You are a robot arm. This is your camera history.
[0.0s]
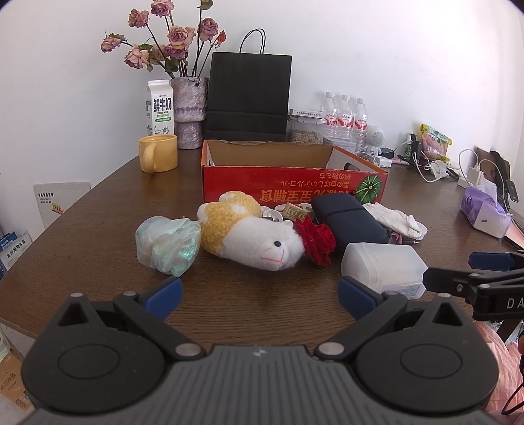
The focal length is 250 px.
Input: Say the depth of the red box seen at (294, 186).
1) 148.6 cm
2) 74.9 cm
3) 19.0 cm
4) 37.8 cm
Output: 4
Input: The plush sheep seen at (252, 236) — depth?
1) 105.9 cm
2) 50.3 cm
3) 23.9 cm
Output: 3
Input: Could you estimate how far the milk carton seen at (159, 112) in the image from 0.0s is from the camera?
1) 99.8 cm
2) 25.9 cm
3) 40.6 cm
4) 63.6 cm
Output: 4
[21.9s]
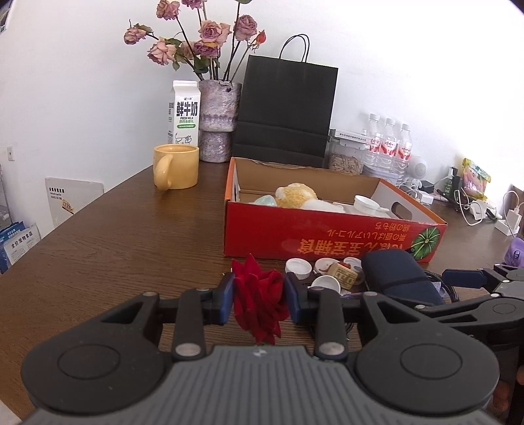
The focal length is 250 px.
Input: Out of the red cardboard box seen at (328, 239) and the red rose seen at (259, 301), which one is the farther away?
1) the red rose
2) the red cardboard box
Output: 2
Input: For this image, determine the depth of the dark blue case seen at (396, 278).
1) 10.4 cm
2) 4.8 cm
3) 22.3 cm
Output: 3
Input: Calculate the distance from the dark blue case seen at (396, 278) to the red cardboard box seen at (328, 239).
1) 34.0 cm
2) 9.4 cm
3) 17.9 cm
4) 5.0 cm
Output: 2
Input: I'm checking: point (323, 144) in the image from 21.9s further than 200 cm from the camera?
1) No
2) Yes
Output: 1
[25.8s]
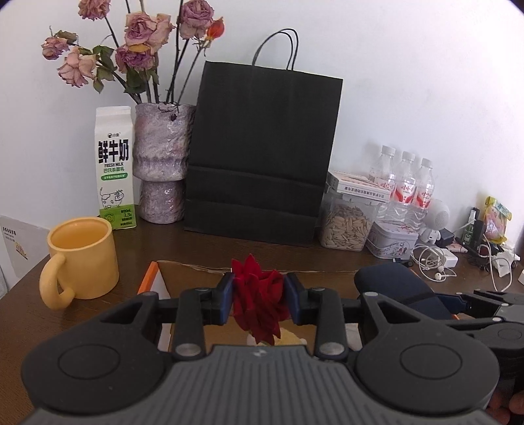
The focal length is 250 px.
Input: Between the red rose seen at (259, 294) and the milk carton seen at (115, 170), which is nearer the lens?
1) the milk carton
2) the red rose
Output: 2
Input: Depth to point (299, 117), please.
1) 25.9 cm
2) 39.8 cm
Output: 2
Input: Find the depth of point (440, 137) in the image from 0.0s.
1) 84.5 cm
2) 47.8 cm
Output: 1
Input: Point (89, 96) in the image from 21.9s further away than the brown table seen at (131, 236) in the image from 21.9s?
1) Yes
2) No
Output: 1
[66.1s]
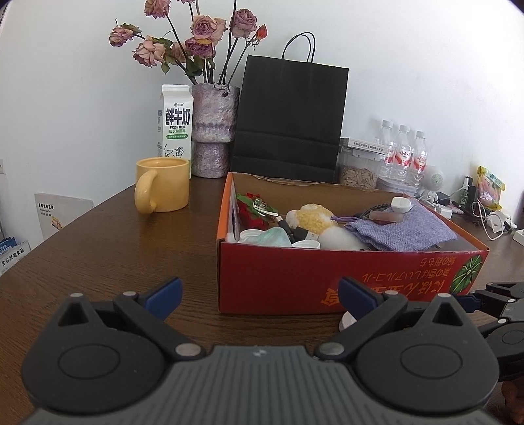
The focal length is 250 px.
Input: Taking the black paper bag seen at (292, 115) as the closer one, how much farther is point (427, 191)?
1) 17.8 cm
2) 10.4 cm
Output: 2
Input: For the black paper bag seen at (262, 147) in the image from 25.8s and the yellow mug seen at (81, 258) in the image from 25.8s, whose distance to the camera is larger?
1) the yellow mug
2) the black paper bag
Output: 2
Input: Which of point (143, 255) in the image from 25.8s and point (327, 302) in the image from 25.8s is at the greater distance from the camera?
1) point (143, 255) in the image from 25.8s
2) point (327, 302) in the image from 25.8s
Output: 1
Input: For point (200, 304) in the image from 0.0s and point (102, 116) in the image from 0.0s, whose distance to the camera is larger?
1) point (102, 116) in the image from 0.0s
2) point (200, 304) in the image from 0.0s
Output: 1
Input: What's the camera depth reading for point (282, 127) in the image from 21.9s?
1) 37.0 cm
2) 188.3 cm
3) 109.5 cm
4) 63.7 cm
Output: 4
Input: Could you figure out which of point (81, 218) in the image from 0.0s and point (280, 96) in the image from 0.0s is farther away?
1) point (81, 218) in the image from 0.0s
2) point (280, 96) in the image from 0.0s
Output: 2
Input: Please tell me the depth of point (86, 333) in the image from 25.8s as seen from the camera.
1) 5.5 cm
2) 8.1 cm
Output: 1
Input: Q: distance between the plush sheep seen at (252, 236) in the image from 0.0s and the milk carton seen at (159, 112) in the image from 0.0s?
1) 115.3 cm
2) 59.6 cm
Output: 2
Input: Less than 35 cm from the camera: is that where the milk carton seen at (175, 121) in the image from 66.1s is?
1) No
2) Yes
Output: 1
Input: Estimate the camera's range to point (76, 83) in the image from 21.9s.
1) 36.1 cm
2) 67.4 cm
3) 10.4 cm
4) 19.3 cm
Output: 2
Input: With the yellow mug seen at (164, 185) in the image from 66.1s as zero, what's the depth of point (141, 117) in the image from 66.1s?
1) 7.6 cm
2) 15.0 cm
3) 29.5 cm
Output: 3
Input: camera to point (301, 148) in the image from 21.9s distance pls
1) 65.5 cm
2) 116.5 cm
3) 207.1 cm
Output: 1
